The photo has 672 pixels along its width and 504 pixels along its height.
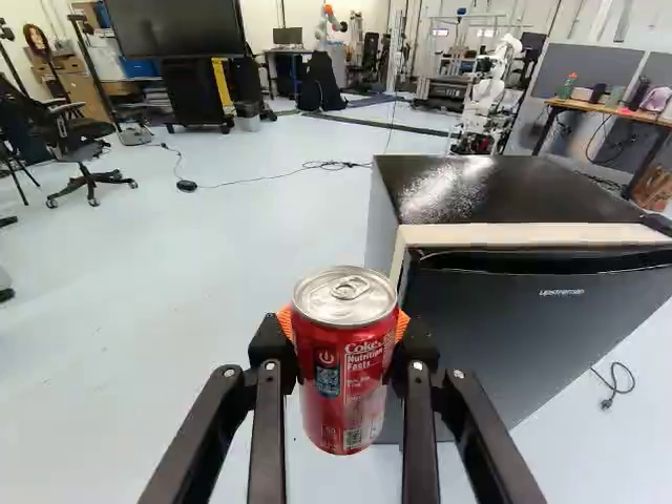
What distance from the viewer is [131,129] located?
322.0cm

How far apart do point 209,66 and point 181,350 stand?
156.30 inches

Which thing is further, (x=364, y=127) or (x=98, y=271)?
(x=364, y=127)

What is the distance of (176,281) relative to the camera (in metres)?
1.357

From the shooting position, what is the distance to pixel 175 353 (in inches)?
40.41

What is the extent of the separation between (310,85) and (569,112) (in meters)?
4.389

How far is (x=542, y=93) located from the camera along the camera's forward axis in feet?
8.748

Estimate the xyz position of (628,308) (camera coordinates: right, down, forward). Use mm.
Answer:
(478, 75, 414)

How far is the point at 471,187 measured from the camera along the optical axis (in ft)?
1.680

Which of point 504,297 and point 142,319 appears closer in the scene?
point 504,297

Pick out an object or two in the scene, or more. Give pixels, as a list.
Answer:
- red drink can [344,362]

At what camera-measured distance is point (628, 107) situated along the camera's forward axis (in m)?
2.246

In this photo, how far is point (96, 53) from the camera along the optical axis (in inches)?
136.47

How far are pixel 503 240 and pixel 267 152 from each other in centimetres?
331.2

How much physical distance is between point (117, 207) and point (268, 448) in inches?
105.69

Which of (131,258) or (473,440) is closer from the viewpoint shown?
(473,440)

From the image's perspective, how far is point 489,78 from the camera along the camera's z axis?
2.302 m

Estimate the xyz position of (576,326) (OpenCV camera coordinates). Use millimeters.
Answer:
(403, 108, 434)
